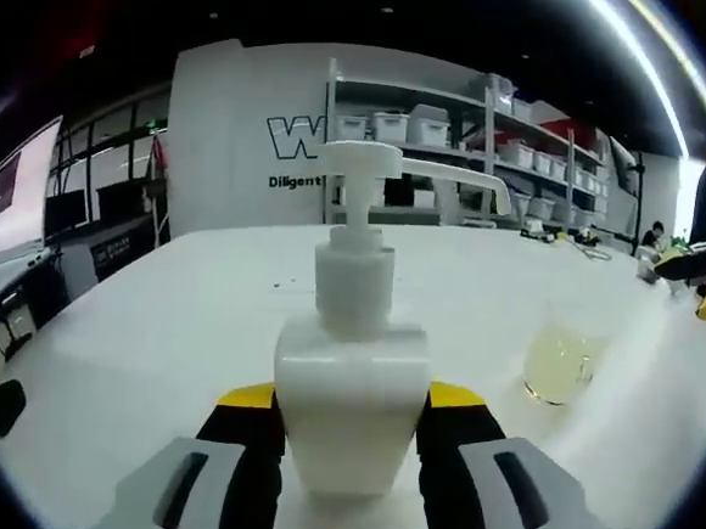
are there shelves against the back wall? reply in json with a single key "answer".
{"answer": "yes"}
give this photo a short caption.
gripper holding a pump bottle over a table
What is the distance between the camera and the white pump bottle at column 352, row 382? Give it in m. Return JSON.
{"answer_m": 0.083}
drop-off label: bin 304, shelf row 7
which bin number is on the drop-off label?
bin 304
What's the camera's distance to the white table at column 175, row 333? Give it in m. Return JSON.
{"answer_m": 0.277}
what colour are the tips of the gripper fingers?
the gripper's fingertips are yellow.
